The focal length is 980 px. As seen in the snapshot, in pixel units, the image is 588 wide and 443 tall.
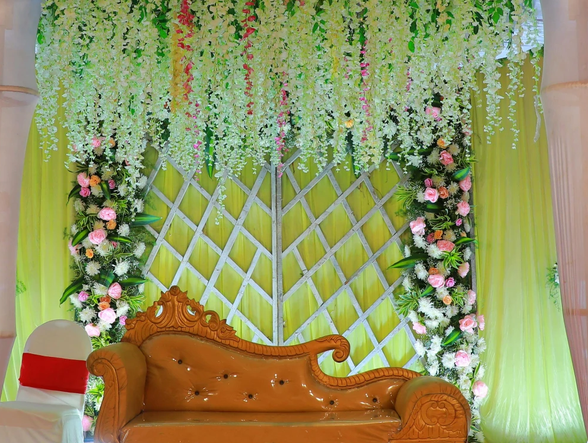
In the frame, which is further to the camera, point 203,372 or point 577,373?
point 203,372

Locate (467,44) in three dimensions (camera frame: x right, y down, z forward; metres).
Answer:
(0.64, -0.66, 3.61)

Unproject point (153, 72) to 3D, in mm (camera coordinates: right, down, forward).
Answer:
(-517, -550, 3602)

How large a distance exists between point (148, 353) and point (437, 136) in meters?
2.09

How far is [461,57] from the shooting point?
368 cm

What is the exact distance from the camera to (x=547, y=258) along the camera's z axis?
227 inches

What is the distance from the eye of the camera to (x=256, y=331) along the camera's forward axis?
5.78 meters

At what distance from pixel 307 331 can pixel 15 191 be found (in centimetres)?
271

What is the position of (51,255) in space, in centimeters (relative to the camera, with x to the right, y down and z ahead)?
(-142, 19, 579)

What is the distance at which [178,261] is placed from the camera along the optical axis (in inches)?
229

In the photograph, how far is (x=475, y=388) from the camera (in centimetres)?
556

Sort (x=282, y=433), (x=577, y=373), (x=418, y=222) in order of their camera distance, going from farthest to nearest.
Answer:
(x=418, y=222) > (x=282, y=433) > (x=577, y=373)

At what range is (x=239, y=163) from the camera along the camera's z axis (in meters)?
4.95

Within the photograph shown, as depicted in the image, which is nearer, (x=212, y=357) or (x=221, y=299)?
(x=212, y=357)

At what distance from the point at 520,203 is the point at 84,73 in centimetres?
308

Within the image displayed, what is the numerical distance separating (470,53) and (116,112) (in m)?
1.42

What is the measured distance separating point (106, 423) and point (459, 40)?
6.94 ft

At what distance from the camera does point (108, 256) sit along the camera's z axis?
561 cm

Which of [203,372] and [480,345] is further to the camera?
[480,345]

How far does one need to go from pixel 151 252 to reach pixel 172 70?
2.29 m

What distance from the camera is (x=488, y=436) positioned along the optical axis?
225 inches

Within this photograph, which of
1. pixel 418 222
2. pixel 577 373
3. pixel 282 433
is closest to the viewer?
pixel 577 373

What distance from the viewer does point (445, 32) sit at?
3549mm
